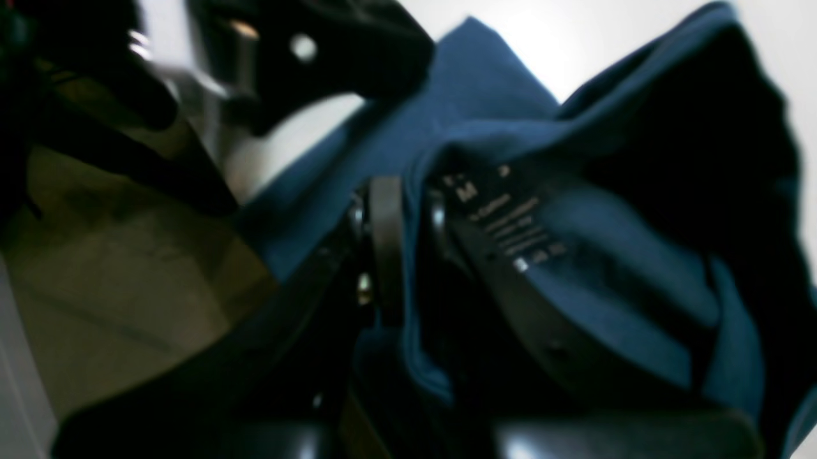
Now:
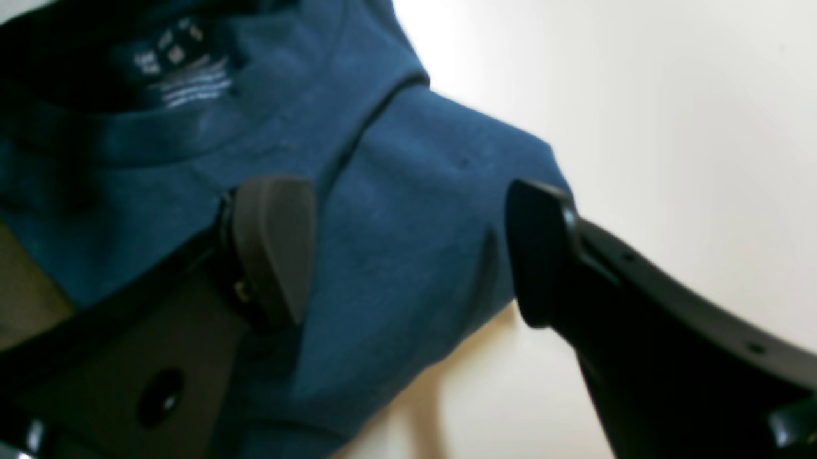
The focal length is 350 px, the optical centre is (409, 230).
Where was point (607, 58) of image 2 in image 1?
out of view
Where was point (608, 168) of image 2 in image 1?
out of view
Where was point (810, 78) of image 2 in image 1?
out of view
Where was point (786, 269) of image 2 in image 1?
out of view
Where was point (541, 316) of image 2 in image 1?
on the gripper
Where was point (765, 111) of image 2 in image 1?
out of view
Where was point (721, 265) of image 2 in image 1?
out of view
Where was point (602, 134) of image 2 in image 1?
out of view
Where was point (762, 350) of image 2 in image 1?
on the gripper
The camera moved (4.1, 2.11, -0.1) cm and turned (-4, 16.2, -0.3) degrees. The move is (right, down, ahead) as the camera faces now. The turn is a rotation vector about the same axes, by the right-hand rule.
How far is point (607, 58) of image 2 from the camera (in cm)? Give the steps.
Match in image 1: out of view, so can't triangulate
Depth ≈ 21.6 cm
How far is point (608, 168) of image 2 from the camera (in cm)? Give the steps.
Match in image 1: out of view, so can't triangulate
Depth ≈ 21.3 cm
